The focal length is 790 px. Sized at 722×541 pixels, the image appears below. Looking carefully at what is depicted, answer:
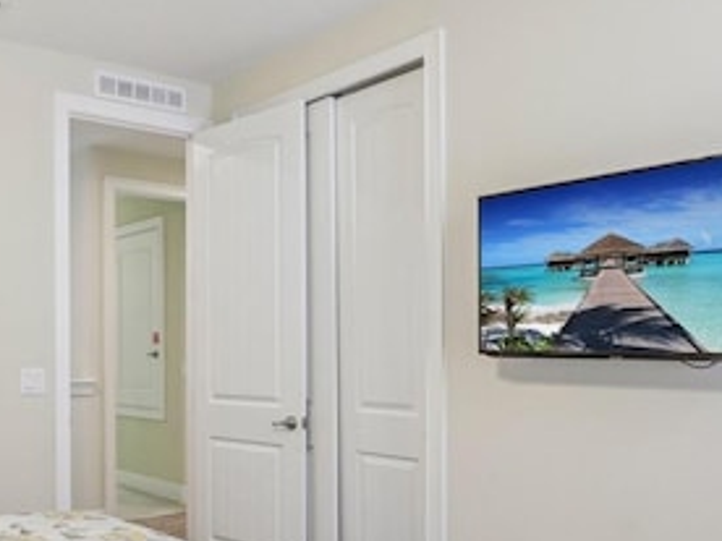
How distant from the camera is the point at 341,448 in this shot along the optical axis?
343cm

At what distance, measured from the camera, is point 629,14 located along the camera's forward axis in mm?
2730

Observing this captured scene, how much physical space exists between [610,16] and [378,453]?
1.75 metres

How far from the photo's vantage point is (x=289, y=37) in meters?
3.66

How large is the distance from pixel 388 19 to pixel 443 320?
4.05 feet

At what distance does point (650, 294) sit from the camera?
7.95 ft

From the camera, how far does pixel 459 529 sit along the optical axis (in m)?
2.95

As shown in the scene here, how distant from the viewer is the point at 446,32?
10.4 feet

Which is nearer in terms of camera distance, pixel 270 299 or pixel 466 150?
pixel 466 150

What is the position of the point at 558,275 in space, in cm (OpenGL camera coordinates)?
(58, -3, -264)

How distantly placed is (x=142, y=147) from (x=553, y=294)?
3.23m

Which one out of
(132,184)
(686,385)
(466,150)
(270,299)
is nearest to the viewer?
(686,385)

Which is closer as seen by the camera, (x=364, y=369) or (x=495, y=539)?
(x=495, y=539)

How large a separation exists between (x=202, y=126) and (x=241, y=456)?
171cm

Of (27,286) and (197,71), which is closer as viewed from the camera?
(27,286)

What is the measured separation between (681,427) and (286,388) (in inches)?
63.6

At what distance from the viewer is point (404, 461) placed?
3.21 metres

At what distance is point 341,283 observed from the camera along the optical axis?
352cm

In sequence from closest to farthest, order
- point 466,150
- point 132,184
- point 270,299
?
point 466,150
point 270,299
point 132,184

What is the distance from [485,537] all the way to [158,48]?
2.52 m

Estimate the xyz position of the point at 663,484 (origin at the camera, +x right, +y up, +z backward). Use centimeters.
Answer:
(86, -64, -249)

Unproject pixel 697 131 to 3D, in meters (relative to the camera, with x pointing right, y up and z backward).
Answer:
(0.91, 0.37, -2.55)

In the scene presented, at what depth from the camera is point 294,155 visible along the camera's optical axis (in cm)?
362
